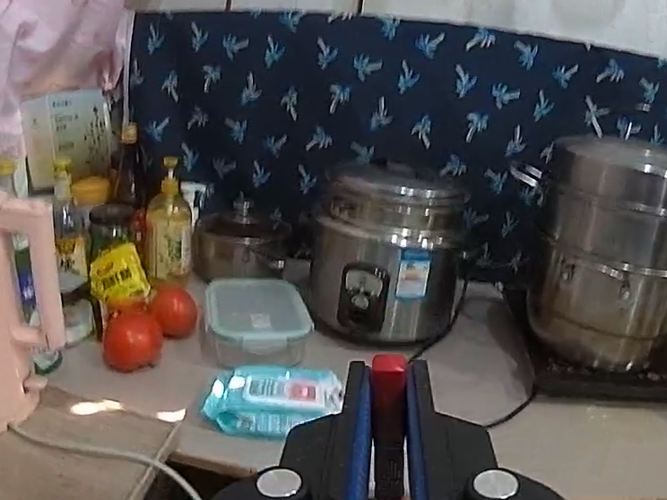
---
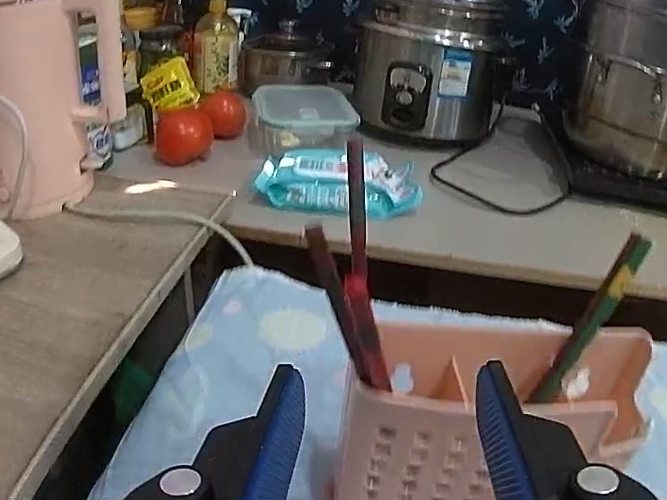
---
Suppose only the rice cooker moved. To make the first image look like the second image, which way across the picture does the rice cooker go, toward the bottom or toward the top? Toward the top
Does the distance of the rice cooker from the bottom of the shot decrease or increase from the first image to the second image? Increase
